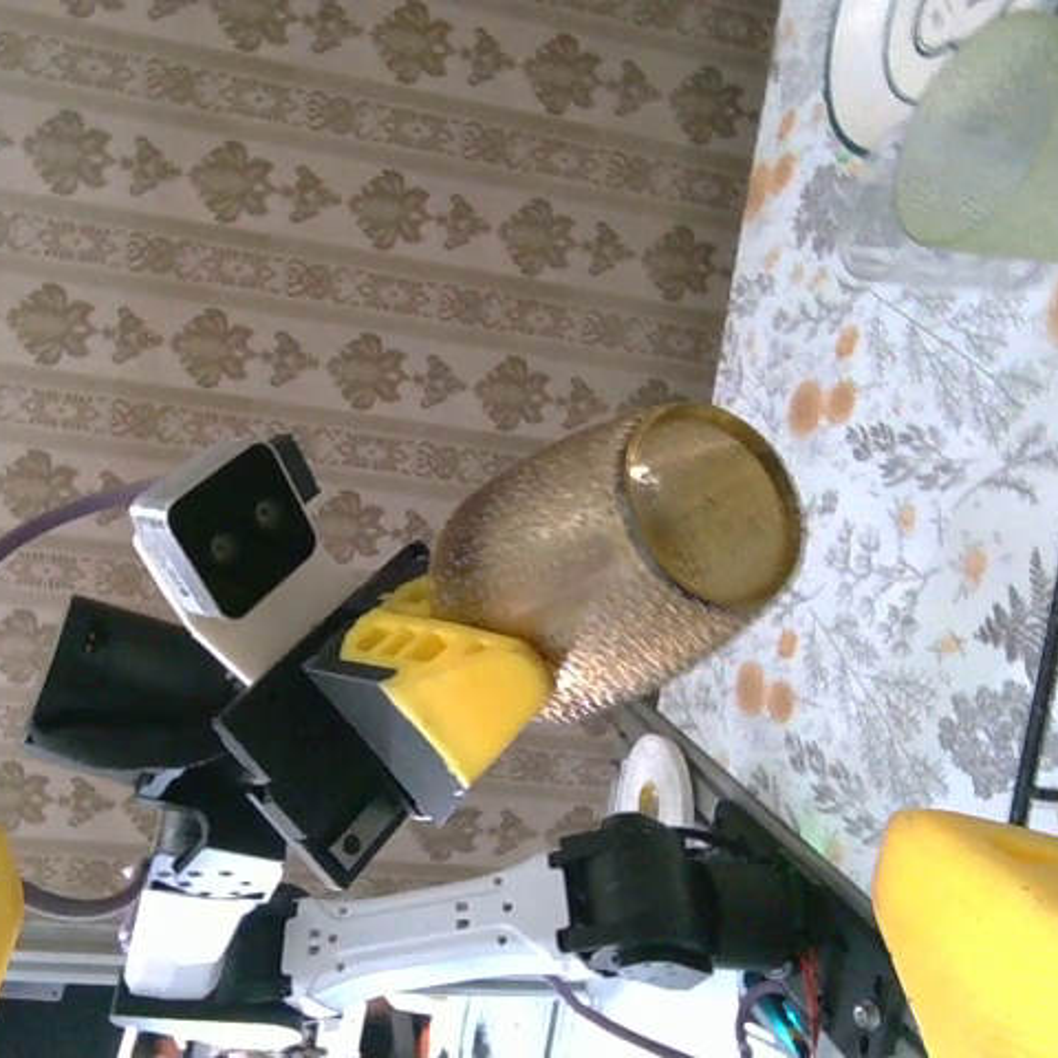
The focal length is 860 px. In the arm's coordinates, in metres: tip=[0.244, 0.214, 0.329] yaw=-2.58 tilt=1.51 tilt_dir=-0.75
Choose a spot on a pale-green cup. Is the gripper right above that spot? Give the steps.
Pale-green cup: at (1026, 133)
Spot straight below the gripper: right of the image
Gap right in the image ≈ 0.047 m (measured in the arm's xy plane; from this camera angle, the point appears left of the landing spot)
Gap up in the image ≈ 0.253 m
Image right, in the arm's axes = (cos(yaw), sin(yaw)) = (cos(-2.58), sin(-2.58)) = (-0.846, -0.533)
Image up, in the arm's axes = (-sin(yaw), cos(yaw)) = (0.533, -0.846)
Move = gap right × image right + gap up × image up = 0.047 × (-0.846, -0.533) + 0.253 × (0.533, -0.846) = (0.095, -0.239) m
Goal = tip + move = (0.244, 0.214) + (0.095, -0.239) = (0.339, -0.025) m
Distance to move = √(0.095² + (-0.239)²) = 0.257 m
Lined up (within 0.02 m)? 0.257 ≥ 0.02, so no
